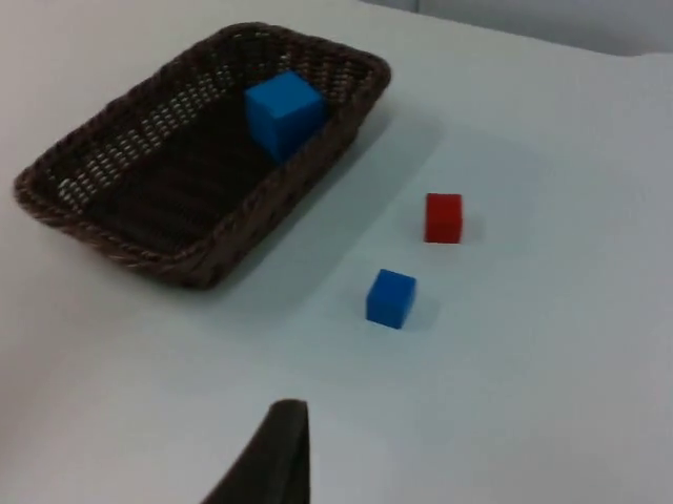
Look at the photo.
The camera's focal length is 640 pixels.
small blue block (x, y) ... (x=391, y=299)
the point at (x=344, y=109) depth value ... 0.53 metres.
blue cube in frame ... 1.
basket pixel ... (x=138, y=257)
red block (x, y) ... (x=442, y=217)
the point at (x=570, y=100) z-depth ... 0.63 metres.
